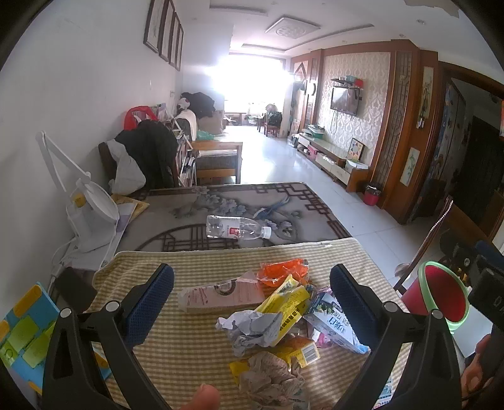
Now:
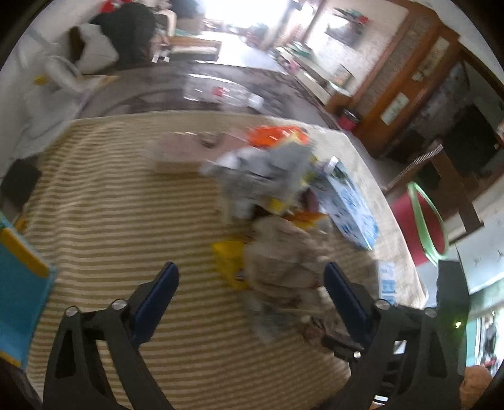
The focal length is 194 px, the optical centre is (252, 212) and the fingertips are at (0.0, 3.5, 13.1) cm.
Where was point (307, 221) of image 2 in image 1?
[295, 348]
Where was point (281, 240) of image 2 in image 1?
[263, 370]
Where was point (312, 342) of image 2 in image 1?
out of view
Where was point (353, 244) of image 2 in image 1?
[350, 350]
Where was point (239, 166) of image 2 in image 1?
[235, 328]
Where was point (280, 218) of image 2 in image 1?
[266, 354]
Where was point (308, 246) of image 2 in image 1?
[279, 373]
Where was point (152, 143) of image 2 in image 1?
[181, 294]
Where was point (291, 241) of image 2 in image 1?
[268, 371]
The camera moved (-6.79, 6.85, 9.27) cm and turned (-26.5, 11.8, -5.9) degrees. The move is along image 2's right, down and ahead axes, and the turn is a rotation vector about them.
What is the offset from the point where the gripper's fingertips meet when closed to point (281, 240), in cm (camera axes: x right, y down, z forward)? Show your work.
Match in image 1: (263, 370)
Lens distortion: large, but it has little effect on this depth
With the camera's turn undone = (263, 370) rotated by (26.5, -11.8, 5.9) degrees = (215, 255)
Parallax in x = 215 - 281 = -66 px
Pixels from centre = 215 - 252 = -37 px
Depth = (focal length * move right - pixels from centre * move ahead) / parallax = (194 * (-6.79) - (-37) * 9.27) / (-66) = (-1317.26 - (-342.99)) / (-66) = -974.27 / (-66) = 14.8 cm
Right of the camera = (x - centre x) * depth / focal length = (281 - 252) * 14.8 / 194 = 2.2 cm
Down from the camera = (y - centre y) * depth / focal length = (240 - 212) * 14.8 / 194 = 2.1 cm
Offset = (right, down, depth) - fingertips = (2.2, 2.1, 14.8) - (0.0, 3.5, 13.1) = (2.2, -1.4, 1.7) cm
Between the fingers? no
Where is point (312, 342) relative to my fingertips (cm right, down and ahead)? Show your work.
Match in image 1: out of view, so can't triangulate
Estimated depth ~ 18.7 cm
Right of the camera ~ 7.3 cm
Down from the camera ~ 15.7 cm
Offset = (right, down, depth) - fingertips = (7.3, 15.7, 18.7) - (0.0, 3.5, 13.1) = (7.3, 12.2, 5.6) cm
Between the fingers? no
